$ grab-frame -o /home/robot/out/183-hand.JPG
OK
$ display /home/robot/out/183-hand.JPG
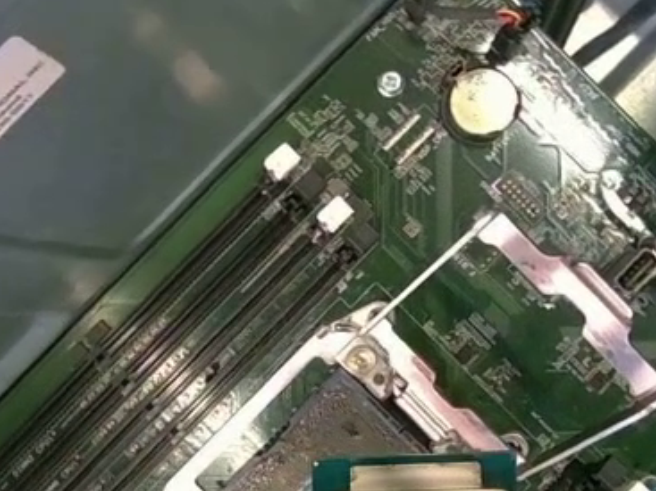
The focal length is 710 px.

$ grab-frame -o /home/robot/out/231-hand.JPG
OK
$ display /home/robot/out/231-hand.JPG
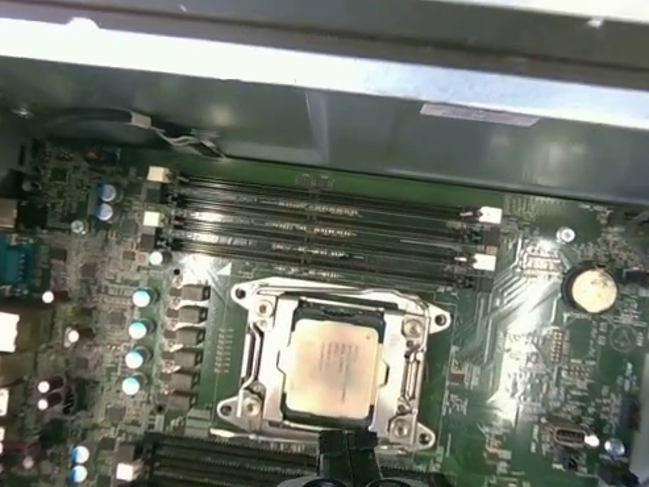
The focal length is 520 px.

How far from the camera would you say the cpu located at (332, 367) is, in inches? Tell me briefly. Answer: 9.3 inches from the camera.
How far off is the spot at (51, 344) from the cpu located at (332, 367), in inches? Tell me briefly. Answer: Somewhere around 5.4 inches.
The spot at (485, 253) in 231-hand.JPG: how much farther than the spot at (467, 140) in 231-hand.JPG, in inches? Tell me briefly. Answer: The gap is 2.2 inches.
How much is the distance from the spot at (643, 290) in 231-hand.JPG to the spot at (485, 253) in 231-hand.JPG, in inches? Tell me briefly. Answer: 3.2 inches
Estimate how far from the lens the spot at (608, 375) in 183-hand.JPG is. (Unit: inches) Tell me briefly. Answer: The spot at (608, 375) in 183-hand.JPG sits about 8.1 inches away.
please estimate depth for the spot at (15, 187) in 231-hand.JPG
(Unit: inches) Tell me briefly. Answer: The depth is 9.5 inches.
